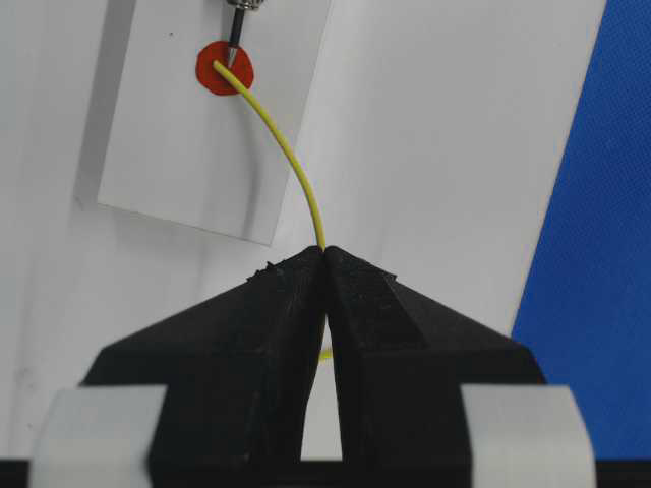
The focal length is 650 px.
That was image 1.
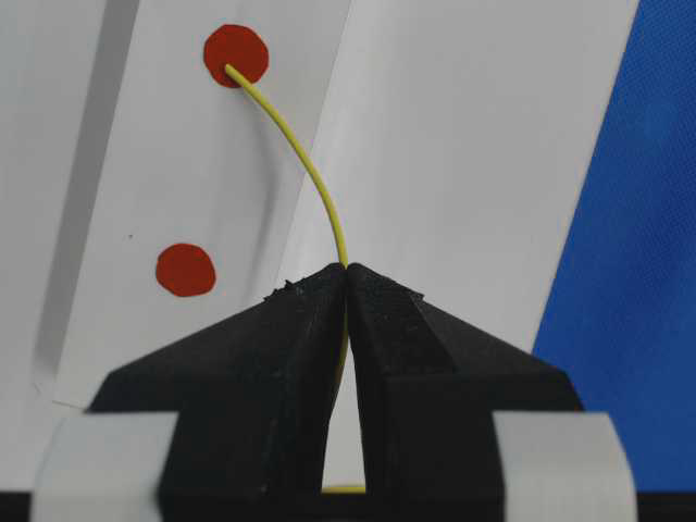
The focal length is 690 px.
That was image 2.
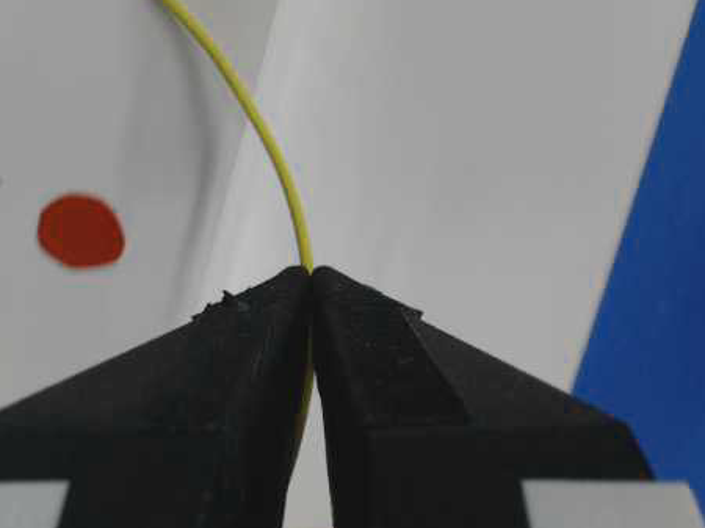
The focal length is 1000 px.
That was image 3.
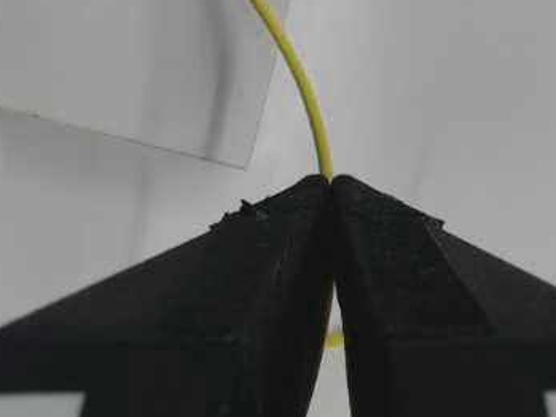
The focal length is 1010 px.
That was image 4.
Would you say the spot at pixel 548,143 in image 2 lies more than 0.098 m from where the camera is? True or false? True.
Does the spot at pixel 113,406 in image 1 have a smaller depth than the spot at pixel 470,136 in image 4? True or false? True.
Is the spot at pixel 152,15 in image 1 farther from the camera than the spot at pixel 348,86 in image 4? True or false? False.
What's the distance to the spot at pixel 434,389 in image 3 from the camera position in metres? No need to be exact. 0.09
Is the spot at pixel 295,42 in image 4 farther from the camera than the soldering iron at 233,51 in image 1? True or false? True.
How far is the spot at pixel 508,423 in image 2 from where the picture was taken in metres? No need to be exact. 0.07
